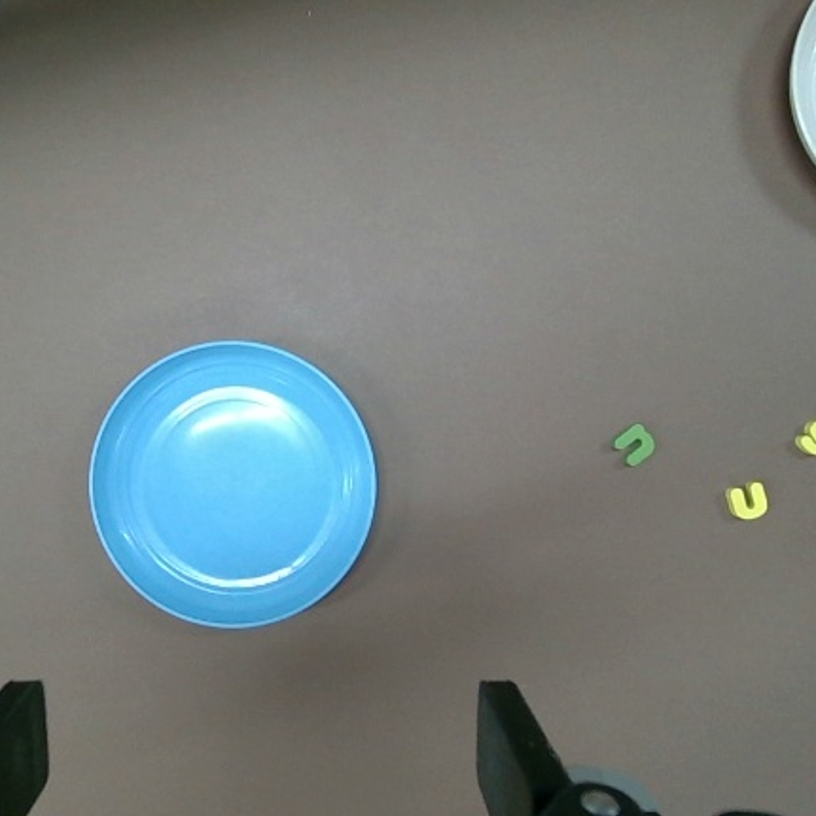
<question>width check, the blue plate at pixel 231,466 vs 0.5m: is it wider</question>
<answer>no</answer>
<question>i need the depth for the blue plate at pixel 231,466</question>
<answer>52.1cm, roughly.</answer>
